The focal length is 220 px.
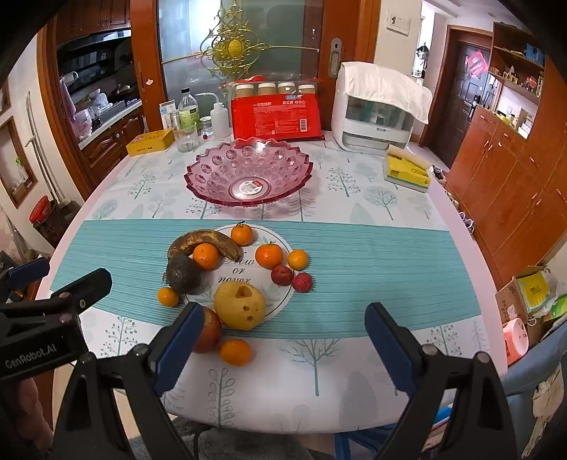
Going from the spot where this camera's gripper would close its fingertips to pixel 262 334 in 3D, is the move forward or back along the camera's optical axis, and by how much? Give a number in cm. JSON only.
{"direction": "forward", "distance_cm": 16.3}

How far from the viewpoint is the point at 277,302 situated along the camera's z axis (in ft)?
1.07

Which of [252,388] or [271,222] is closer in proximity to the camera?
[252,388]

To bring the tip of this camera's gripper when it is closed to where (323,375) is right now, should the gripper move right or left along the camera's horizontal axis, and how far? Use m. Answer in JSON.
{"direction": "right", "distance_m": 0.052}

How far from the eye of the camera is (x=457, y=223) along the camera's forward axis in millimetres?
460

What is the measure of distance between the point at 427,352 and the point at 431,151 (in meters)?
3.62

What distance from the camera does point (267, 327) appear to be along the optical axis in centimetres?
30.0

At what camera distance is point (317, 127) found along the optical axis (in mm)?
635

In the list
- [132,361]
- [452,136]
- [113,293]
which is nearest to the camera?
[132,361]

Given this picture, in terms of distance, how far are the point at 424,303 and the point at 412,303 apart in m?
0.03

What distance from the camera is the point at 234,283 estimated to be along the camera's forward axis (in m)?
0.29

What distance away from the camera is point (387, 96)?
0.45 m

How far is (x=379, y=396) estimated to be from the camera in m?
0.23

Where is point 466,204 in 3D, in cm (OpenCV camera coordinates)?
(176.8, -37.6, 152.6)

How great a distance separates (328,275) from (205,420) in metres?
0.30

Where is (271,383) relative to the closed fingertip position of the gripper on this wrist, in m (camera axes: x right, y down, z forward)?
(-0.019, 0.153, 0.118)

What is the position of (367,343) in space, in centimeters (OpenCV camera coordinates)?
(12.4, 15.1, 28.3)

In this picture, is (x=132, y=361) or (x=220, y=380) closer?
(x=132, y=361)

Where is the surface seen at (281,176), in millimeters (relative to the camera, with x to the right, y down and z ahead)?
(-8, -162, 502)

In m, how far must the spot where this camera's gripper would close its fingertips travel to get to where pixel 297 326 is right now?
0.19

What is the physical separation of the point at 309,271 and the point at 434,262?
277mm

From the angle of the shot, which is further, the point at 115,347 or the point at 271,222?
the point at 271,222

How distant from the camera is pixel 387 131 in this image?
0.55 meters

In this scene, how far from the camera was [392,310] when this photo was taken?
316 mm

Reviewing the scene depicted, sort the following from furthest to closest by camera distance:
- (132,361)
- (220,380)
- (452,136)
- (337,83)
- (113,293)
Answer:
(452,136), (337,83), (113,293), (220,380), (132,361)

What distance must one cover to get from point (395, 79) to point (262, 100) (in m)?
0.41
